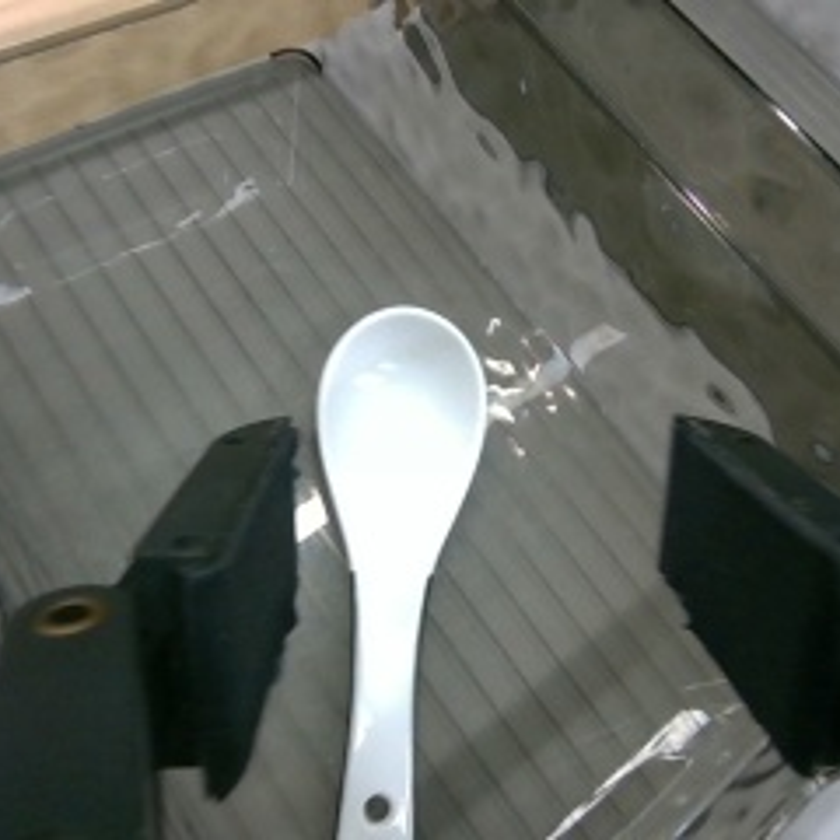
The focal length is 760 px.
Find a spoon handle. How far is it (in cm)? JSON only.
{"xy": [379, 649], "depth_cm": 17.0}
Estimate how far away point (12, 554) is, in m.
0.177
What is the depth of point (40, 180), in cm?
22.2
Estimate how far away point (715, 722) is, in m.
0.192
